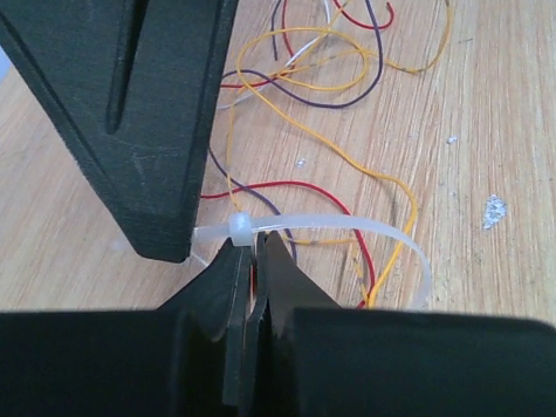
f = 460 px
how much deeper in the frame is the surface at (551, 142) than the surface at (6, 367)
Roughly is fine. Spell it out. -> seven inches
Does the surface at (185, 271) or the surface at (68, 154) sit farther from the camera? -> the surface at (68, 154)
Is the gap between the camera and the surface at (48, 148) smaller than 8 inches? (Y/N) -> N
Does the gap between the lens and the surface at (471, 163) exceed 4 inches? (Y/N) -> Y
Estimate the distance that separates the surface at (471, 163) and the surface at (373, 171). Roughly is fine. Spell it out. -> two inches
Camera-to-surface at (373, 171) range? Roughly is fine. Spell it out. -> ten inches
